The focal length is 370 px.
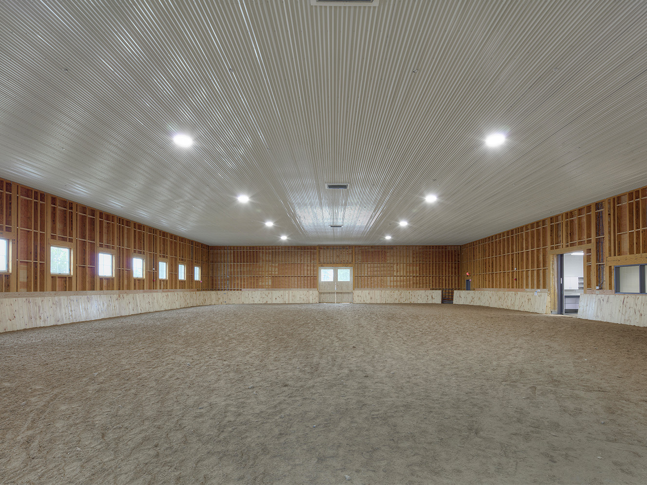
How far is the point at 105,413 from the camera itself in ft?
12.9

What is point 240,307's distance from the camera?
2187 cm

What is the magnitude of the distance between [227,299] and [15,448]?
80.6 feet

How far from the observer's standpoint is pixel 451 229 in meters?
20.0

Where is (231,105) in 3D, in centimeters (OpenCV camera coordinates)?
(-157, -233, 636)

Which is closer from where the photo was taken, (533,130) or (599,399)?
(599,399)

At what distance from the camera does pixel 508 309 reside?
19439 mm

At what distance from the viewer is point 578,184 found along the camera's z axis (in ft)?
36.0

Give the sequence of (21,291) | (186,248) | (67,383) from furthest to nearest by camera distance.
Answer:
1. (186,248)
2. (21,291)
3. (67,383)

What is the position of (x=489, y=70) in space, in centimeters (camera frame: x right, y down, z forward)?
(238, -246, 519)

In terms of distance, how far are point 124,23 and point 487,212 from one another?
14.3m

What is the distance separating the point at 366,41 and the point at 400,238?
784 inches

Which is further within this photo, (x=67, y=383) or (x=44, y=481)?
(x=67, y=383)

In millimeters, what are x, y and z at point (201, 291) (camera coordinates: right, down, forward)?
(-8373, 3385, 25614)

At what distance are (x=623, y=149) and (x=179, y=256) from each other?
2203cm

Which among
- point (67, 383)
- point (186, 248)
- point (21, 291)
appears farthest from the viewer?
point (186, 248)

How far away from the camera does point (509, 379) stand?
512 centimetres

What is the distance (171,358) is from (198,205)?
879 cm

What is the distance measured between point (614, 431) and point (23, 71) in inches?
331

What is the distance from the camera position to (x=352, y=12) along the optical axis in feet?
13.7

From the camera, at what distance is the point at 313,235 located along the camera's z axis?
22996 mm

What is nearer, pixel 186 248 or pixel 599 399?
pixel 599 399

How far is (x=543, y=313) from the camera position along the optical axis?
1637 cm
